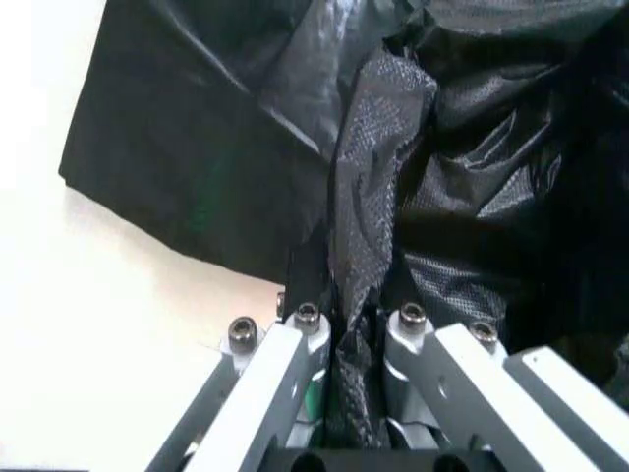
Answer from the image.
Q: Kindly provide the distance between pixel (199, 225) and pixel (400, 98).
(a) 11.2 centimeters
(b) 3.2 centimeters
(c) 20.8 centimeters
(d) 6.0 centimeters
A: (c)
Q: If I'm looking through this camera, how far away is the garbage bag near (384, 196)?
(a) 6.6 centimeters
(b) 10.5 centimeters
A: (b)
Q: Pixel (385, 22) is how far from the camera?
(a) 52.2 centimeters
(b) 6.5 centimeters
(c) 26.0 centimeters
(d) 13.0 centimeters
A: (c)
